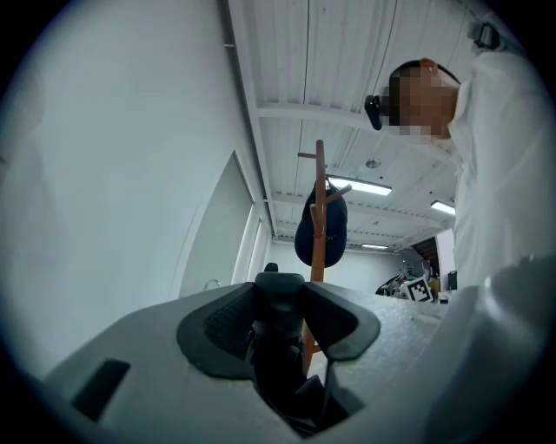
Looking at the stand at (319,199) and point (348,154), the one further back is point (348,154).
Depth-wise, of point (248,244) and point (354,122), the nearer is point (354,122).
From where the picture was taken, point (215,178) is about 1.10m away.
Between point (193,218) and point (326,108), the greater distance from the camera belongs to point (326,108).
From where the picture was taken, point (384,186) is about 1.70m away.
